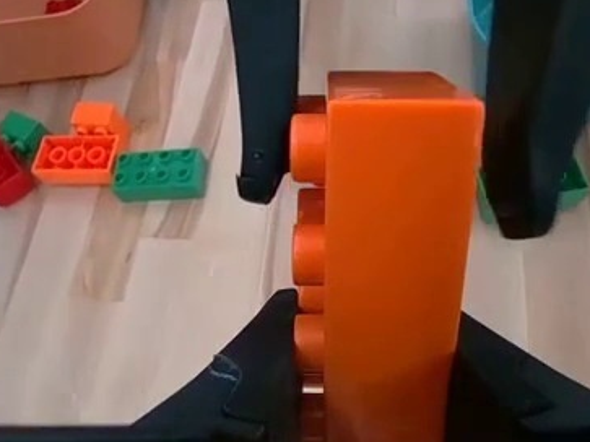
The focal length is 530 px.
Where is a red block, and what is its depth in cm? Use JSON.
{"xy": [4, 181], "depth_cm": 39.8}
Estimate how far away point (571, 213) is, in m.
0.344
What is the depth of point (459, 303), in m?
0.073
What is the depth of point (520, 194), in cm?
7.6
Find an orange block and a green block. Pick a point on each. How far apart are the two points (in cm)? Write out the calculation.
Orange block: pixel (73, 158), depth ≈ 40.2 cm
Green block: pixel (156, 174), depth ≈ 37.8 cm
Gap in the image plane ≈ 7.2 cm
Depth gap = 40.2 - 37.8 = 2.4 cm
Distance = √(gap in the image plane² + depth gap²) = √(7.2² + 2.4²) = 7.6 cm
